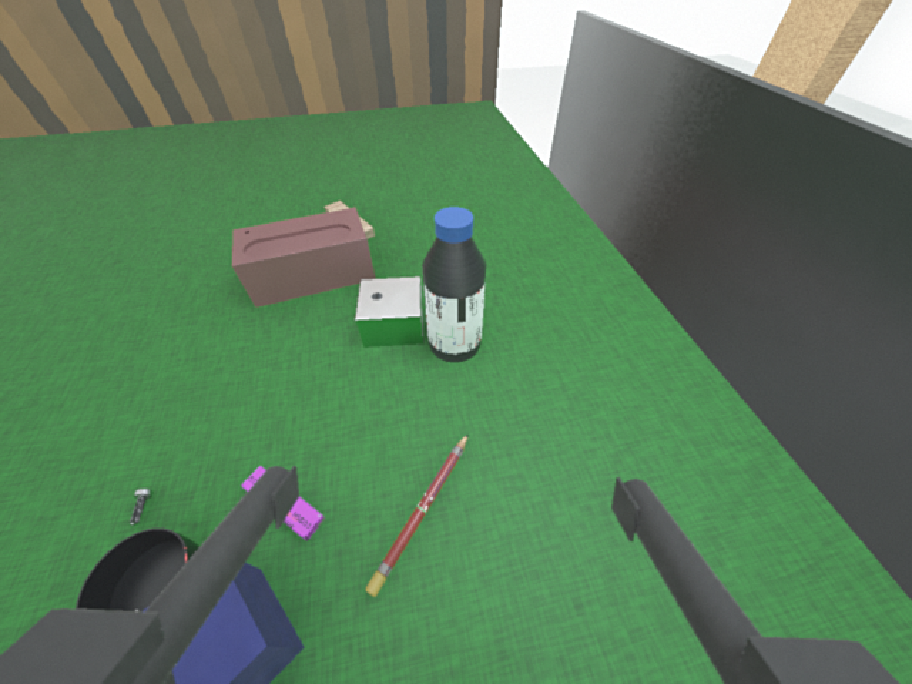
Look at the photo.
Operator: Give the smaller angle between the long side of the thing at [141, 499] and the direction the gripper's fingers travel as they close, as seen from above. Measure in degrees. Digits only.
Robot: 77
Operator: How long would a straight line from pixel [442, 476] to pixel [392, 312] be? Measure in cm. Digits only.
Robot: 16.4
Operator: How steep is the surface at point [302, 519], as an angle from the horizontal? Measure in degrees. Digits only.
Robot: 0
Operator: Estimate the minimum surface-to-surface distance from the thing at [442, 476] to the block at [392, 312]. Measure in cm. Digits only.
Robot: 11.7
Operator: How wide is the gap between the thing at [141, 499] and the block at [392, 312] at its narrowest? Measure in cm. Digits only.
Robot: 21.0
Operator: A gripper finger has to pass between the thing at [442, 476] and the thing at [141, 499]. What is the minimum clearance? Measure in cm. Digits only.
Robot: 18.4
